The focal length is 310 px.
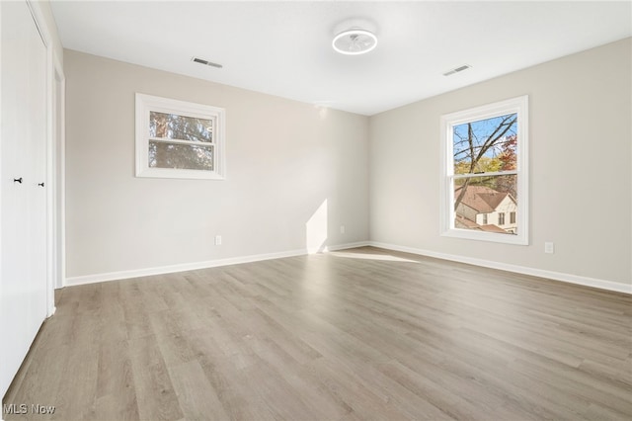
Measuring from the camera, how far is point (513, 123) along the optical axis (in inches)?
159

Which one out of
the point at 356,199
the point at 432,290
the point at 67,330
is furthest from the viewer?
the point at 356,199

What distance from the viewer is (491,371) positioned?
1666 millimetres

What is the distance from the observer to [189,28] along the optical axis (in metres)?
2.94

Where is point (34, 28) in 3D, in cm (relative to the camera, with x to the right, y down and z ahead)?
(-188, -122, 206)

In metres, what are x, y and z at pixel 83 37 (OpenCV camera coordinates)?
(-2.33, -1.73, 3.08)

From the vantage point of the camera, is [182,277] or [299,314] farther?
[182,277]

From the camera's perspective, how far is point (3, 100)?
1457 mm

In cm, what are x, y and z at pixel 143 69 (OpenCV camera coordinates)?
(-210, -171, 375)

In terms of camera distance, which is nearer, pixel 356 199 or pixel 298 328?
pixel 298 328

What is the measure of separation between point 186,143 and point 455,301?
3673 millimetres

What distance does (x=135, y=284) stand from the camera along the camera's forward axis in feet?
11.1

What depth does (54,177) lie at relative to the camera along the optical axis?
2932 millimetres

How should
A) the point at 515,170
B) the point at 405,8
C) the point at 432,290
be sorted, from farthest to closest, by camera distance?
the point at 515,170 > the point at 432,290 > the point at 405,8

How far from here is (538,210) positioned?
376 cm

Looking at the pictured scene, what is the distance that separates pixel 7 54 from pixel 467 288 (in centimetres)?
389

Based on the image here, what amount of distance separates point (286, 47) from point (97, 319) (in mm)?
3088

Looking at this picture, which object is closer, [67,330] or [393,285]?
[67,330]

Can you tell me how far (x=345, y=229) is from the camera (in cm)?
582

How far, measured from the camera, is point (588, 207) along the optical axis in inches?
132

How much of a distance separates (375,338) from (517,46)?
335cm

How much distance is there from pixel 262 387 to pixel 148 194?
3.08 meters

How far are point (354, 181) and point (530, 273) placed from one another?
3.16 metres
